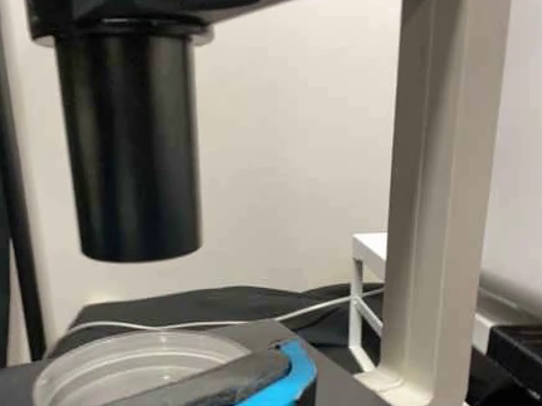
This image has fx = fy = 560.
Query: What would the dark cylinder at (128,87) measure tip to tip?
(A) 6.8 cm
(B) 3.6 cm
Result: A
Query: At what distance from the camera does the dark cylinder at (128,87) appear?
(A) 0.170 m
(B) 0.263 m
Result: A
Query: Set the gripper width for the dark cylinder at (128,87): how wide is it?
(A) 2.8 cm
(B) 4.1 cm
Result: B
